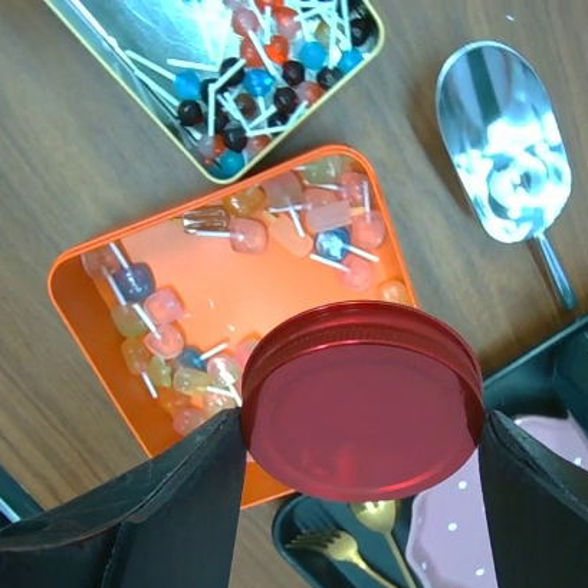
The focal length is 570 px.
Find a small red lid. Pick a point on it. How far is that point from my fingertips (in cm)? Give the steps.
Where the fingertips would meet: at (362, 422), depth: about 14.9 cm
Small red lid: at (364, 391), depth: about 13.7 cm
Ahead = object depth - fingertip depth = 13.7 - 14.9 = -1.2 cm
Right of the fingertips: about 0.1 cm
Down from the fingertips: about -0.9 cm
Straight-line distance = sqrt(ahead^2 + right^2 + down^2) = sqrt((-1.2)^2 + 0.1^2 + (-0.9)^2) = 1.5 cm
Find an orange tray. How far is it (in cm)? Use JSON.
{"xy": [236, 295], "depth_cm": 36.2}
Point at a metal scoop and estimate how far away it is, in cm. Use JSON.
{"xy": [498, 125], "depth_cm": 29.3}
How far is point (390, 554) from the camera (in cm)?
45.6
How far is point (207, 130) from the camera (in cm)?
31.1
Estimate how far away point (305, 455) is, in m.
0.15
